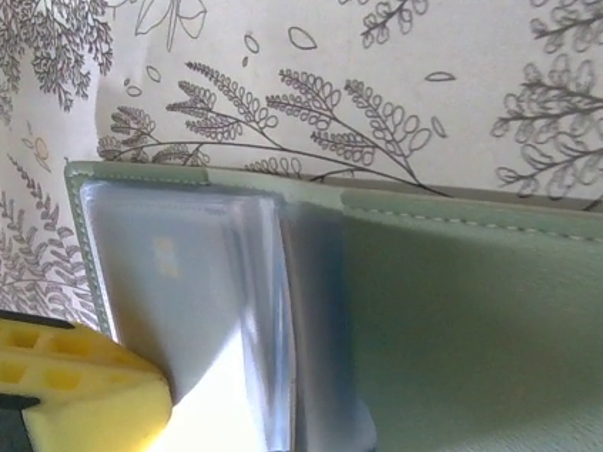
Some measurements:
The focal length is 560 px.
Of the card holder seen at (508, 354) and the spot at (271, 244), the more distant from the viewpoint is the spot at (271, 244).
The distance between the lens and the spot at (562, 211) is 85mm.
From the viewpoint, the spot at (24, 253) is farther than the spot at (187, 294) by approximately 87mm.
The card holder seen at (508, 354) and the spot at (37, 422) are 99mm apart.
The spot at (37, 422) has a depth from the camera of 118mm.
